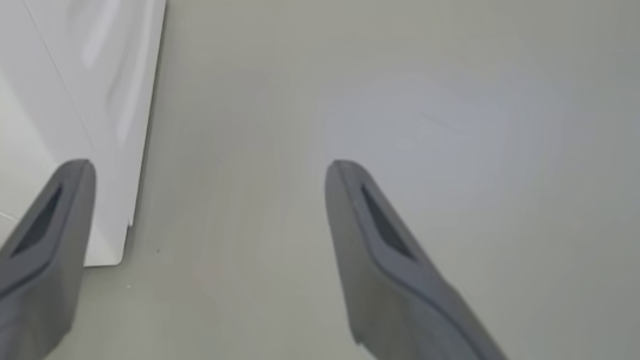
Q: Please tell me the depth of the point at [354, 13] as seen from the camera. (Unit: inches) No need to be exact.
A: 26 inches
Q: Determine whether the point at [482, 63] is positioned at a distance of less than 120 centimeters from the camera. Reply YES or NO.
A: YES
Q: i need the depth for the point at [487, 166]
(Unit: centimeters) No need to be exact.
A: 51 centimeters
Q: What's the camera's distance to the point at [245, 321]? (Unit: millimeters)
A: 440 millimeters
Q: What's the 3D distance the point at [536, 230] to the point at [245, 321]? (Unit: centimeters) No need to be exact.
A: 22 centimeters
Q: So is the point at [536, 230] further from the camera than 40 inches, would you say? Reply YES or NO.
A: NO
